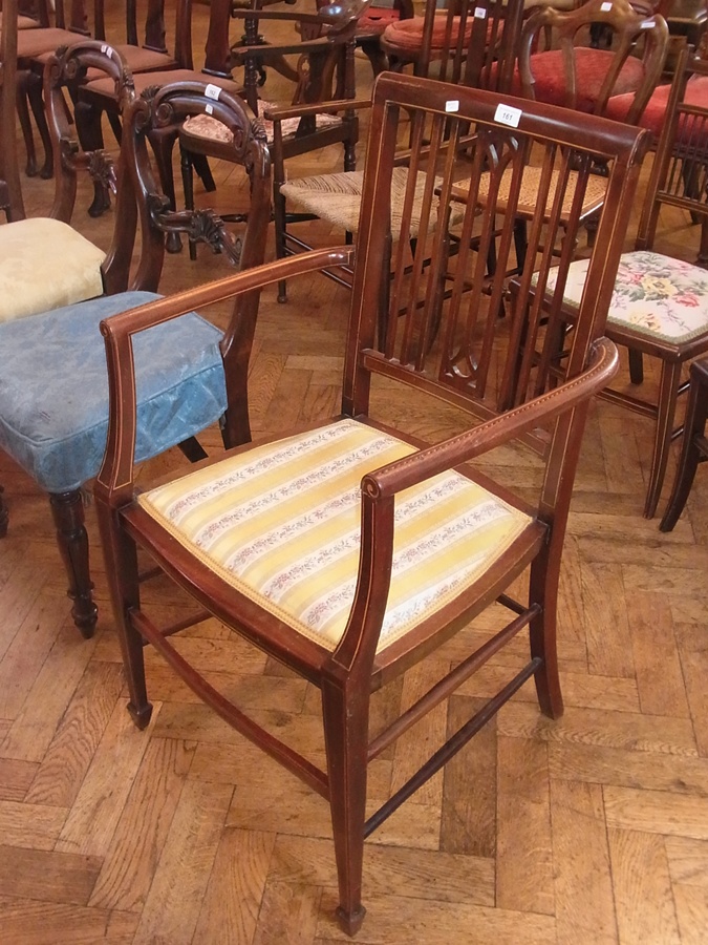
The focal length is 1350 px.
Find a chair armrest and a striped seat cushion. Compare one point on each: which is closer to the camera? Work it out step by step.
Chair armrest: at (494, 428), depth ≈ 151.5 cm
Striped seat cushion: at (318, 527), depth ≈ 171.3 cm
Compare the depths: 151.5 < 171.3
Answer: chair armrest
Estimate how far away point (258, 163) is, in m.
1.988
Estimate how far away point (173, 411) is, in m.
2.082
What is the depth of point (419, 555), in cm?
167.6
